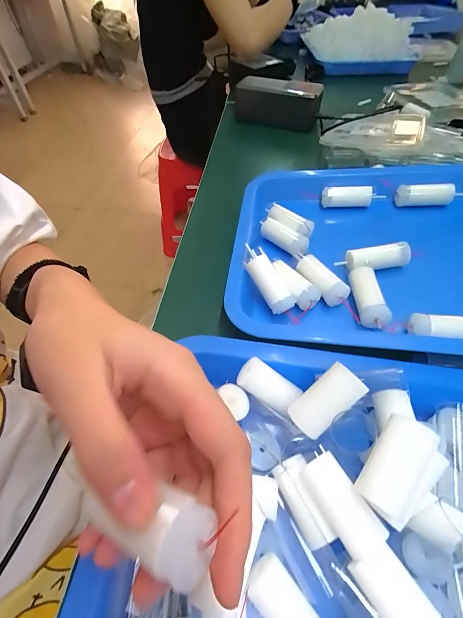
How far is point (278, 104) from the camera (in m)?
0.450
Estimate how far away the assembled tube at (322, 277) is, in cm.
25.4
